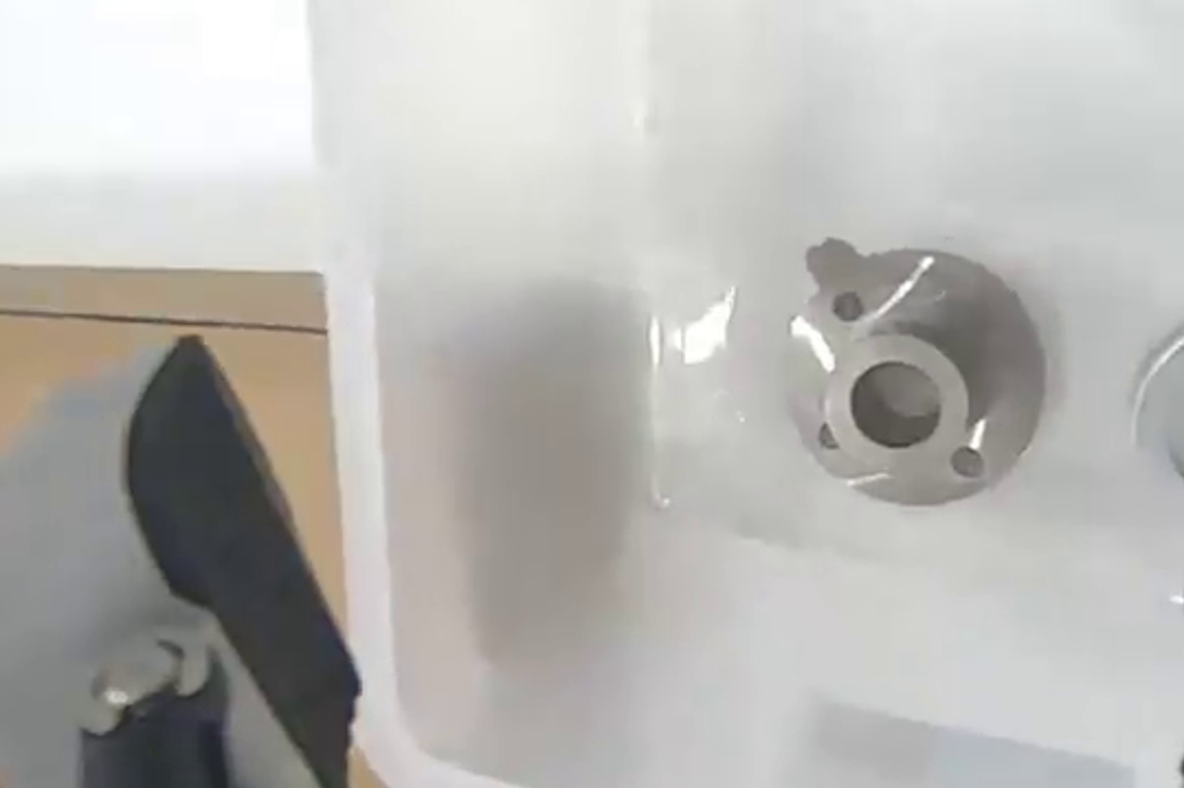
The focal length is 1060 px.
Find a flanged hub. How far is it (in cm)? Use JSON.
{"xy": [912, 394], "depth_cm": 21.5}
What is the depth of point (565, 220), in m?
0.218
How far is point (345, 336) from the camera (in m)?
0.165
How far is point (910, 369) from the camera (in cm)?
21.3
